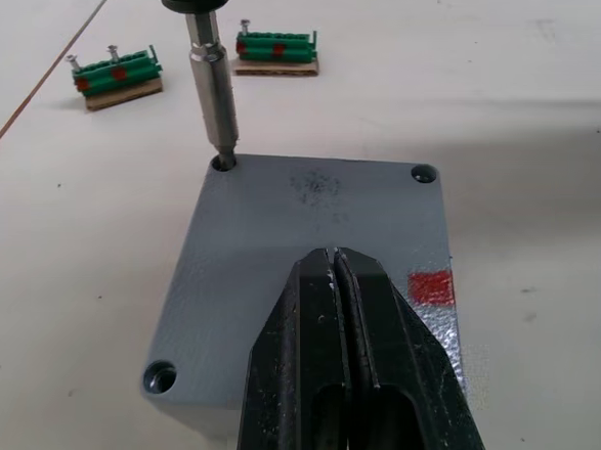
camera range to the grey lid located at 314,209 (centimeters) = 12
the surface at 370,269 depth from viewpoint (centimeters) = 8
the surface at 211,359 camera range (centimeters) = 9
